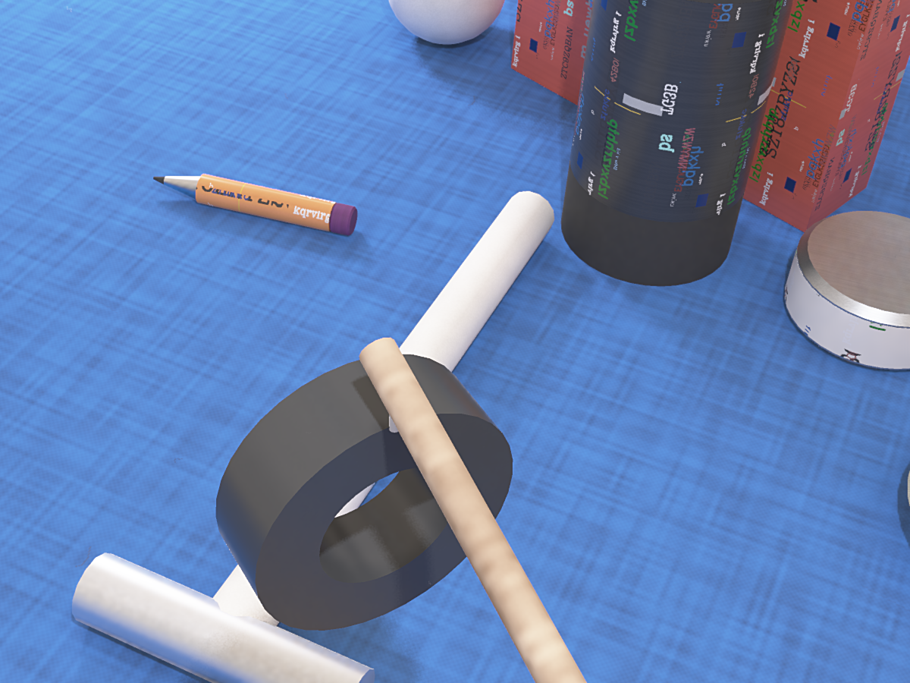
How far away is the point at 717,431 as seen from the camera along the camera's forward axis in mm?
608

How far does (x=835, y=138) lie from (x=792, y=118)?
2.4 cm

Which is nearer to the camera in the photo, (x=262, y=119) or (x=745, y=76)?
(x=745, y=76)

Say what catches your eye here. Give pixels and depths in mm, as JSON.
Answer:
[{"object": "marker", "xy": [265, 202], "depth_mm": 688}]

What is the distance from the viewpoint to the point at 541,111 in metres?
0.787

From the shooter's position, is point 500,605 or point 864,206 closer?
point 500,605

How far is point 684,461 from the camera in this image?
1.946 feet

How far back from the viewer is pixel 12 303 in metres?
0.640

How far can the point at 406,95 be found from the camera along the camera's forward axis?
0.791 m

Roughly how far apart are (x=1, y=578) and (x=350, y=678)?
150 millimetres

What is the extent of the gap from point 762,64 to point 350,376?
1.290 ft

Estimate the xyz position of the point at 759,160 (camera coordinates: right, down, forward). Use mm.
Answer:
(159, -94, 717)

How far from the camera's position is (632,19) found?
593 millimetres

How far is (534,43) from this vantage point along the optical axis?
2.608 ft

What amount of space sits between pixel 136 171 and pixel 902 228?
0.390 metres

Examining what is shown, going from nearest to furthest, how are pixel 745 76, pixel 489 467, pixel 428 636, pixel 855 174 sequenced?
pixel 489 467, pixel 428 636, pixel 745 76, pixel 855 174

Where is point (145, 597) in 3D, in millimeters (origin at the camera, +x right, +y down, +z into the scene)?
(-110, 91, 491)

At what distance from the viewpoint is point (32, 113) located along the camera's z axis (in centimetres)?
75.3
